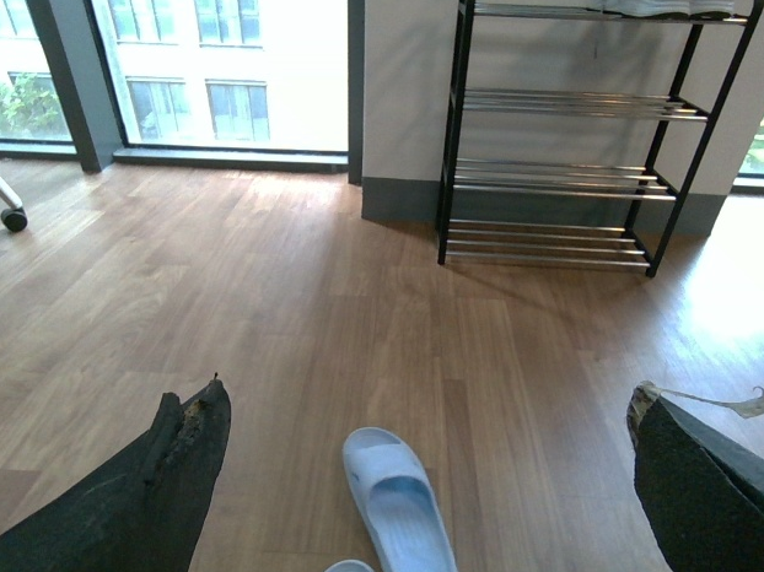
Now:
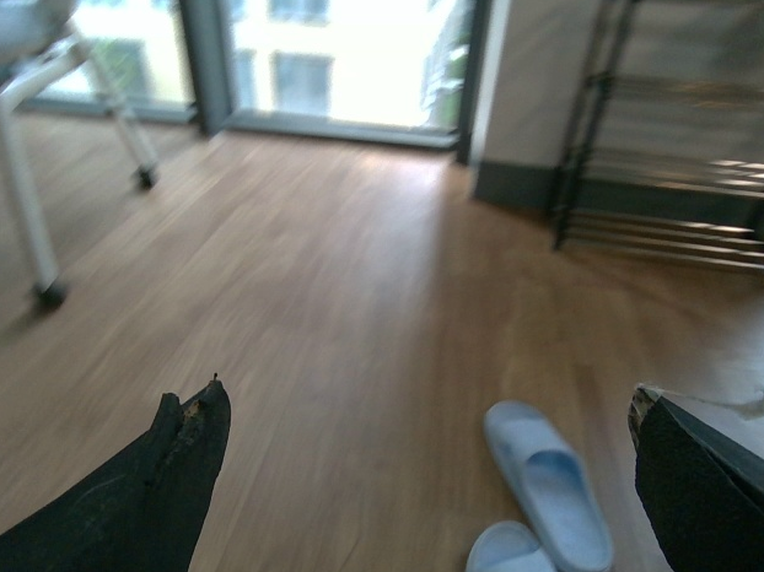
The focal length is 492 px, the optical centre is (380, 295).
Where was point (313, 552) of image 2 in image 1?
out of view
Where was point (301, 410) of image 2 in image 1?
hidden
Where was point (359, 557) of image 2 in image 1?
out of view
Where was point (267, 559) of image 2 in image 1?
out of view
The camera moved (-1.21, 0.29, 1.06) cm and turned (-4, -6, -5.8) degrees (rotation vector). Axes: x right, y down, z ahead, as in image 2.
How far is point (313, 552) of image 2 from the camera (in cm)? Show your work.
Match in image 1: out of view, so can't triangulate
Estimated depth ≈ 54.0 cm
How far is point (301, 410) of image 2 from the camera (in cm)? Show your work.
Match in image 1: hidden, so can't triangulate
Estimated depth ≈ 69.0 cm
